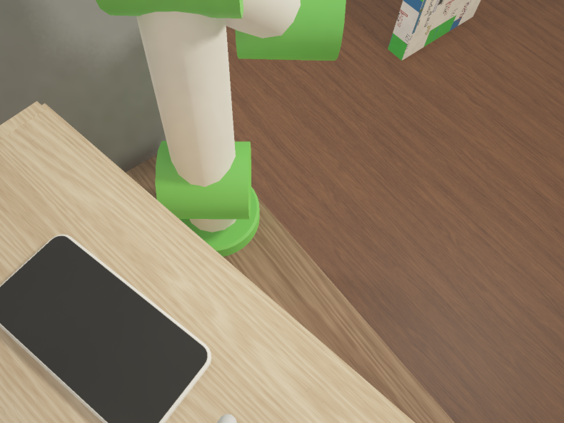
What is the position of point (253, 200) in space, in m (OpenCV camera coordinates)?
(-0.045, -0.017, 0.690)

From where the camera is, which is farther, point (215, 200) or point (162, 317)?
point (215, 200)

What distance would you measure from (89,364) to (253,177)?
1.255 meters

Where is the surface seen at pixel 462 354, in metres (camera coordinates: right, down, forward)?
(0.523, 0.415, 1.277)

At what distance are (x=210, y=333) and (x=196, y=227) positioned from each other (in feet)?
1.198

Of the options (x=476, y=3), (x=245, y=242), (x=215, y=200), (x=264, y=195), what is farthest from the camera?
(x=476, y=3)

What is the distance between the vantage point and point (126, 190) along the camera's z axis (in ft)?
1.200

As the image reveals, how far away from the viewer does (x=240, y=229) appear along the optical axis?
2.187ft

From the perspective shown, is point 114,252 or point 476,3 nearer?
point 114,252

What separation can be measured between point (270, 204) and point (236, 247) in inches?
32.22

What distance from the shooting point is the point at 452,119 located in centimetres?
168.3

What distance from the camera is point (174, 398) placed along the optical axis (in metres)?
0.286

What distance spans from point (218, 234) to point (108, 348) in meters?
0.368

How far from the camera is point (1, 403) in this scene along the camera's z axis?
28.8 centimetres

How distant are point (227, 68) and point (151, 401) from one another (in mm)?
323

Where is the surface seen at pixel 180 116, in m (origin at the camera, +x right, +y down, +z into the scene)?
(-0.107, -0.101, 0.467)

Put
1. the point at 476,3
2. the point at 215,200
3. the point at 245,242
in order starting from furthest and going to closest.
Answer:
the point at 476,3
the point at 245,242
the point at 215,200

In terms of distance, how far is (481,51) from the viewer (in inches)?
73.30

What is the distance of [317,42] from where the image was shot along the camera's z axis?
1.597 feet

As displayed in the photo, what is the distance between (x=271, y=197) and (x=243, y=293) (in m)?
1.171

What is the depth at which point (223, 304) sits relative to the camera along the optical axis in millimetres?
324

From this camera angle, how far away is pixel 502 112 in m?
1.709
